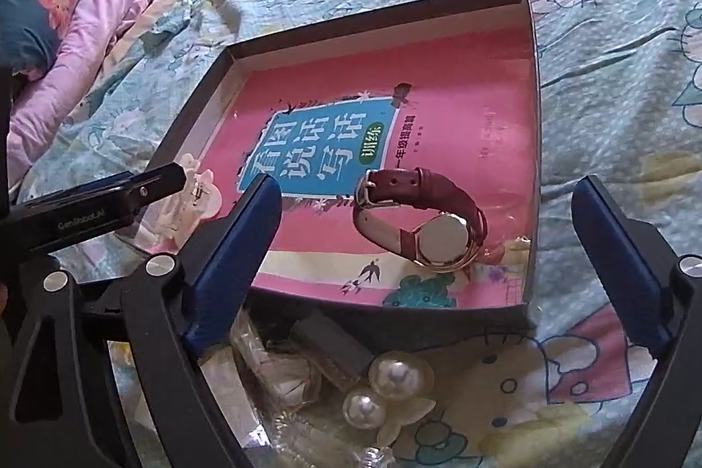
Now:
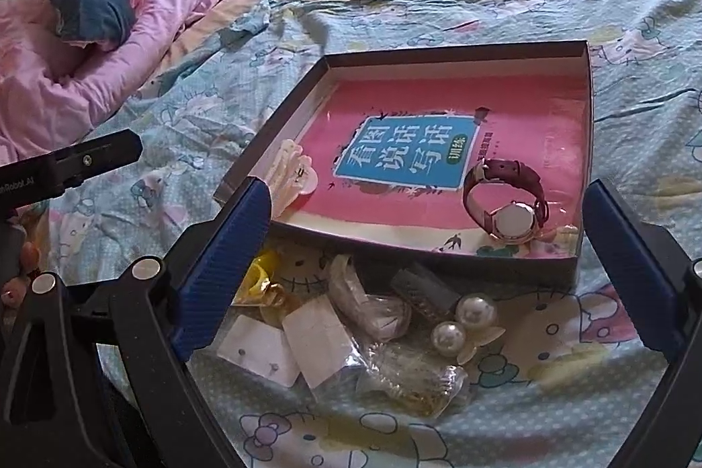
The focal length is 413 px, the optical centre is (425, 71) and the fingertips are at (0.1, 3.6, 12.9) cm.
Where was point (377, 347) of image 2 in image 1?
[286, 417]
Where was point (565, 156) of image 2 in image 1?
[510, 137]
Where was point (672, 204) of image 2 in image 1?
[663, 193]
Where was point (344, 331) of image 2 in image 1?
[246, 397]
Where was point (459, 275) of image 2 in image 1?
[377, 318]
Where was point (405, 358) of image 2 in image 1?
[318, 432]
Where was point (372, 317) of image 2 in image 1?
[275, 380]
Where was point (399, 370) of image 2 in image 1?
[312, 448]
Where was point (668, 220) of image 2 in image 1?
[660, 217]
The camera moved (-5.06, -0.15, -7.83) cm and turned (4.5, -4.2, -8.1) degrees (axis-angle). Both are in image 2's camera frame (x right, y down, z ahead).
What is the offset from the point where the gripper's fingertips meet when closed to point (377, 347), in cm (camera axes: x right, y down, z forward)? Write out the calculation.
Same point in image 1: (286, 417)
Lens distortion: too large to triangulate
Depth by eye ≈ 20.7 cm
Right of the camera ≈ -2.9 cm
Down from the camera ≈ 16.6 cm
Offset = (right, down, depth) − fingertips = (-2.9, 16.6, 20.7) − (0.1, 3.6, 12.9) = (-3.0, 13.0, 7.8) cm
Between the fingers? no
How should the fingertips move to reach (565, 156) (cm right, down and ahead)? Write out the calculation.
Same point in image 1: (510, 137)
Lens distortion: too large to triangulate
Depth by eye ≈ 30.8 cm
Right of the camera ≈ 11.0 cm
Down from the camera ≈ 6.7 cm
Offset = (right, down, depth) − fingertips = (11.0, 6.7, 30.8) − (0.1, 3.6, 12.9) = (10.9, 3.1, 17.9) cm
Between the fingers? no
